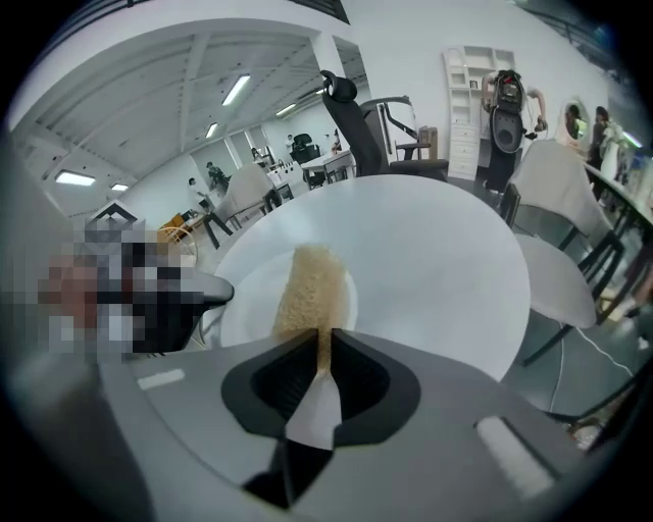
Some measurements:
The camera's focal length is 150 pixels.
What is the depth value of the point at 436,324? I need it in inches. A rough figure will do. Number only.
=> 4
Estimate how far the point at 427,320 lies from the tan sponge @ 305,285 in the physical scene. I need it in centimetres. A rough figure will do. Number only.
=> 11
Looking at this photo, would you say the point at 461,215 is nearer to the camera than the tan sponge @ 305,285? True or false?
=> false
